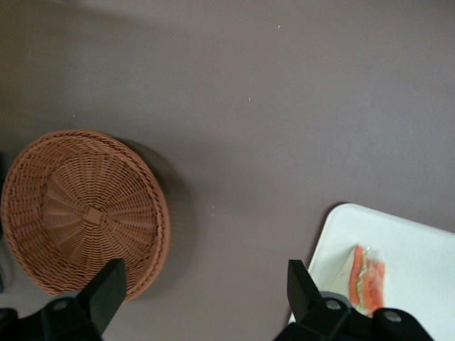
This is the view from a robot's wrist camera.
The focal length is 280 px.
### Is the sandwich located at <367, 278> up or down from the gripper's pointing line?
down

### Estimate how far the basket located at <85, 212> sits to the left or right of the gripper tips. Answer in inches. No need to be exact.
left by 9 inches

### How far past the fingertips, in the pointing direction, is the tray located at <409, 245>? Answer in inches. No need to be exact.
10 inches

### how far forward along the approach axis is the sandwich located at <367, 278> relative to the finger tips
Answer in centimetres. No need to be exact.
20 centimetres

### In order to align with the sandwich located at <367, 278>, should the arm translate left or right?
right

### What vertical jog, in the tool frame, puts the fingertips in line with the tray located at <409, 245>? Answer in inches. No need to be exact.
down by 4 inches

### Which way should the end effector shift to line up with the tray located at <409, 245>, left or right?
right

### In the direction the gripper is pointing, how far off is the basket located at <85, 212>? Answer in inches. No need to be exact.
12 inches

